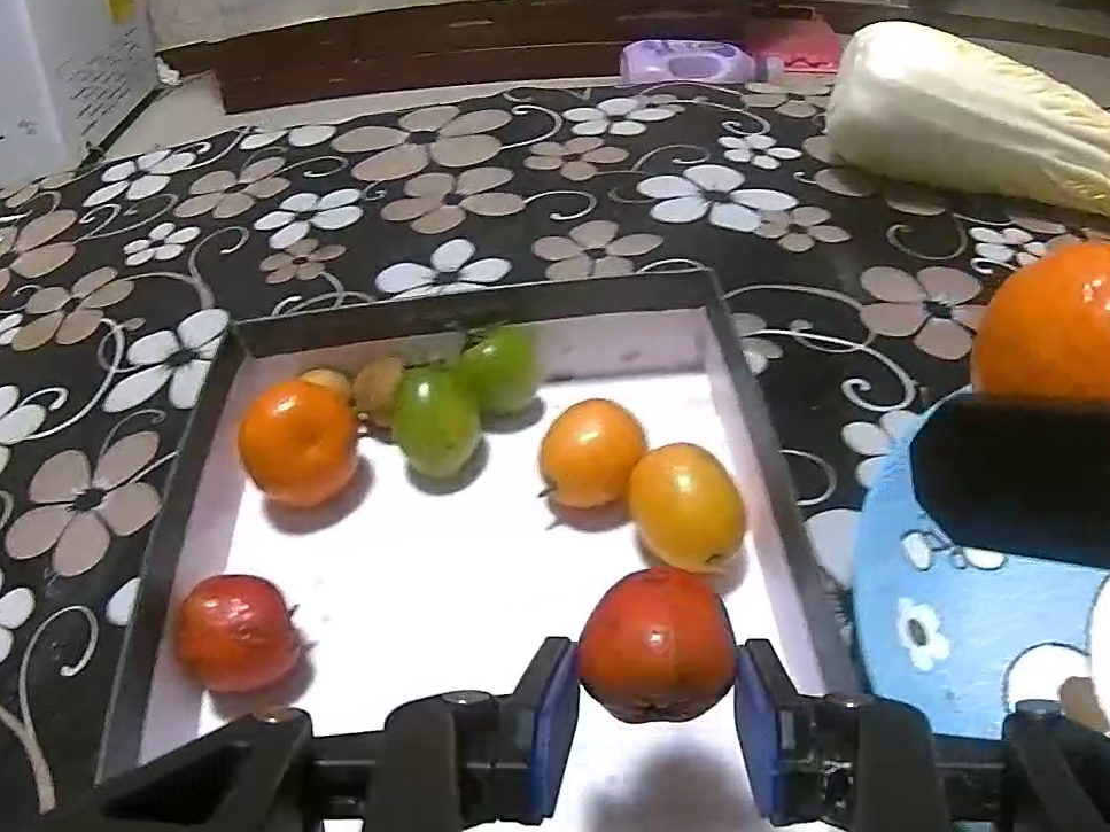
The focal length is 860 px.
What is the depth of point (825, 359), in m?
0.33
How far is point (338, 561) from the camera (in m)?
0.25
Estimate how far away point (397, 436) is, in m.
0.26
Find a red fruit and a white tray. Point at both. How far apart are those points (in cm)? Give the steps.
Red fruit: pixel (657, 653), depth ≈ 14.4 cm
White tray: pixel (420, 591), depth ≈ 24.5 cm
Offset in the image plane ≈ 7.0 cm
Depth offset = 24.5 - 14.4 = 10.1 cm
Total distance = √(offset in the image plane² + depth offset²) = √(7.0² + 10.1²) = 12.3 cm
